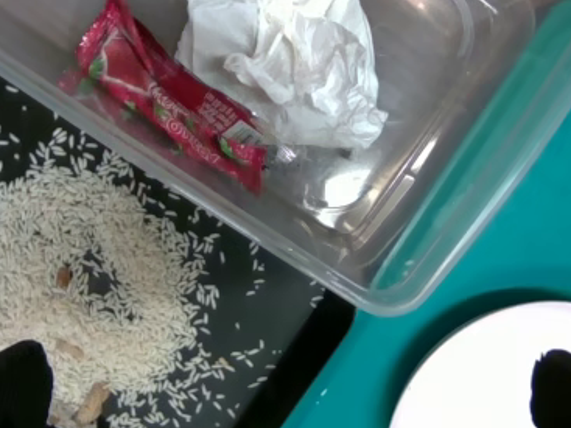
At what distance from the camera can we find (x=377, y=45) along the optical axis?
282 millimetres

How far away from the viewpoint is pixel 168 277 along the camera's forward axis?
11.70 inches

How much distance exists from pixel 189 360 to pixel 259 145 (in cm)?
15.6

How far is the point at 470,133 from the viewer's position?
28.5cm

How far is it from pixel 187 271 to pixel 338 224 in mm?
92

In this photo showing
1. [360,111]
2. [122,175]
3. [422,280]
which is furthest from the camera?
[122,175]

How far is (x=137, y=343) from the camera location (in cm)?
30.1

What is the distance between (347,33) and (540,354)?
227 mm

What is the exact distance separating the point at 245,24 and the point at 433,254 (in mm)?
144

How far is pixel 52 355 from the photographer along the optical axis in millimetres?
299

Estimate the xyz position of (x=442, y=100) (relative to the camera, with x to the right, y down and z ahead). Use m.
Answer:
(0.091, -0.066, 0.289)

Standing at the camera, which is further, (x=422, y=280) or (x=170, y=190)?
(x=170, y=190)

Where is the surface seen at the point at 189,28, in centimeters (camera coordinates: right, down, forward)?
(-5.1, -9.8, 26.3)

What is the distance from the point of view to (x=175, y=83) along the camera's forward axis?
0.790 feet

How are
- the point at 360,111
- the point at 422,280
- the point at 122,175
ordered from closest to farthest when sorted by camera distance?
the point at 422,280
the point at 360,111
the point at 122,175

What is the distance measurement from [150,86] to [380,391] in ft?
0.727

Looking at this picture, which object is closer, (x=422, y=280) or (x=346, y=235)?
(x=422, y=280)

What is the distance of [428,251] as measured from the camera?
0.692 feet

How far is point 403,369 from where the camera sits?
31.2cm

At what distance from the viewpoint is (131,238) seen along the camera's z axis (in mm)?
293

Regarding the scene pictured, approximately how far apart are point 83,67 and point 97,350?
0.529 feet

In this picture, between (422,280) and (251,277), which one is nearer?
(422,280)

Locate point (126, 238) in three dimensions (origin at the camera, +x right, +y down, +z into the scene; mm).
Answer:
(-91, 14, 293)
